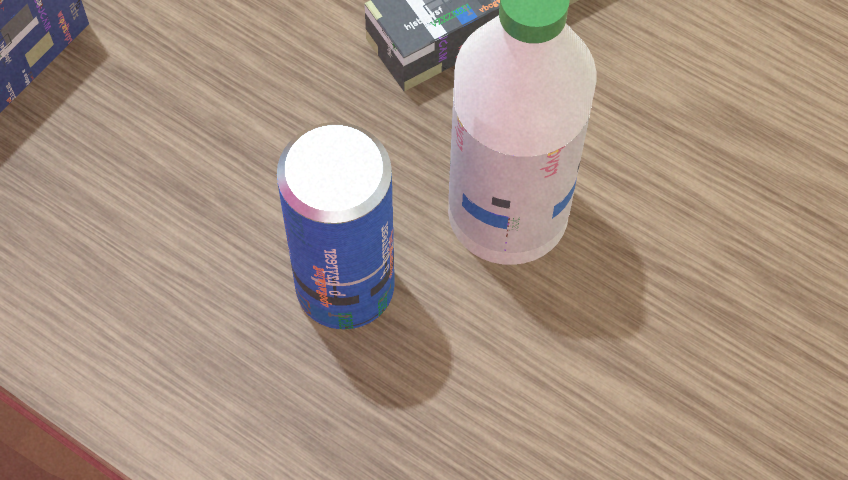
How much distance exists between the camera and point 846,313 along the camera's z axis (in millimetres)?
817

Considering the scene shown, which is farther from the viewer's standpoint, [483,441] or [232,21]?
[232,21]

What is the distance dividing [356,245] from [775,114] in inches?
11.32

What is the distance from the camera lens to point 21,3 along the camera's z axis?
82.4cm

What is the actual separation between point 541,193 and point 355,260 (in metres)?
0.100

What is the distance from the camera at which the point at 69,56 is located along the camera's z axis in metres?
0.884

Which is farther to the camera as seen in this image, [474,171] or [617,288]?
[617,288]

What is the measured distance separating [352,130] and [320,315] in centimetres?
12.6

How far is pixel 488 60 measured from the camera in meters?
0.690

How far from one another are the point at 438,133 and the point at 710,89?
0.159 meters

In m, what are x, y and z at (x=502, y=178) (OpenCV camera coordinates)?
(0.038, -0.030, 0.742)

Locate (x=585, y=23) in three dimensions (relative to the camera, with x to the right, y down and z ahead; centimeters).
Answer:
(9.5, -12.7, 89.7)

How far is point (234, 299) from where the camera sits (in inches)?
32.20

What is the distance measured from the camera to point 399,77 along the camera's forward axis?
0.868 meters

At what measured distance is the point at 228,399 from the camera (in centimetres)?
79.3

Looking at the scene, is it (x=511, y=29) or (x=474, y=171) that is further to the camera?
(x=474, y=171)

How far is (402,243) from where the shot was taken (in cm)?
83.3
